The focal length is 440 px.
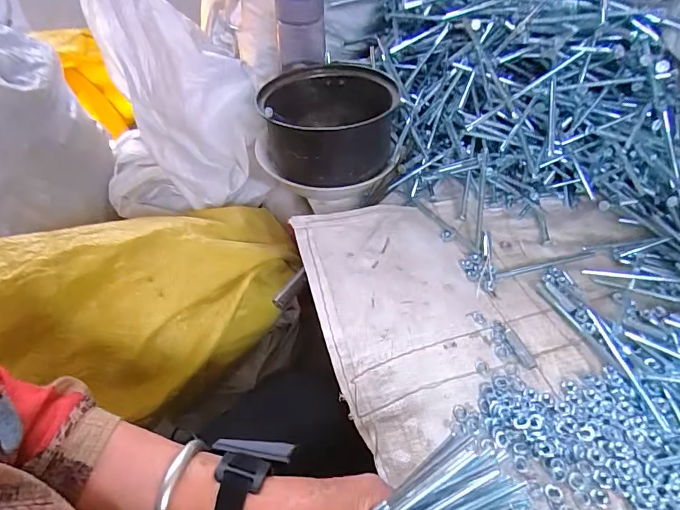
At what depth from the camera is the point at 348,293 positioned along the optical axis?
469 millimetres

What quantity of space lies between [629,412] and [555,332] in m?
0.10

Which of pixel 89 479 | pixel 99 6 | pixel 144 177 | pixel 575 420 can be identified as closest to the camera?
pixel 89 479

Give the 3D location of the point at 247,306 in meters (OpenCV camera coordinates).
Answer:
(-0.119, 0.066, 0.566)

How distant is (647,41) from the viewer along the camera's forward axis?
47.0cm

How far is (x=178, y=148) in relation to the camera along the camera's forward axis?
1.867ft

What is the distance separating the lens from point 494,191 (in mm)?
605

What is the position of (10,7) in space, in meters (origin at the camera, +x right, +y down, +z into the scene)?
(-0.646, -0.483, 0.854)

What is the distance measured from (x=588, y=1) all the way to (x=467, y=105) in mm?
166

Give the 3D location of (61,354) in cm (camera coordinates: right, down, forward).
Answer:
(-28.2, 10.1, 43.9)

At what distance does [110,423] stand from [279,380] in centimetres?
30.8

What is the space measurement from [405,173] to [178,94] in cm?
30.9

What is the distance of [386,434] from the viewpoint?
0.39 metres

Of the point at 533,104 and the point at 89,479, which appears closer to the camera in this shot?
the point at 89,479

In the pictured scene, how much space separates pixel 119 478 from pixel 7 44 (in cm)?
47.0

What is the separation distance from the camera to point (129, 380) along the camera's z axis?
484 millimetres

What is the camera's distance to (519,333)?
0.46 metres

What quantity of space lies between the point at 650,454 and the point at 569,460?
0.07 metres

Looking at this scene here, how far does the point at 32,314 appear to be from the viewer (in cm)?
41.1

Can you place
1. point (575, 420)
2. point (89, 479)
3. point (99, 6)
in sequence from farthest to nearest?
point (99, 6) > point (575, 420) > point (89, 479)

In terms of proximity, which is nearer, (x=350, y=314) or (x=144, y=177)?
(x=350, y=314)

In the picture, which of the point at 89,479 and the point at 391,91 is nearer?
the point at 89,479

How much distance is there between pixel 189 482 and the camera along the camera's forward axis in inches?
11.97
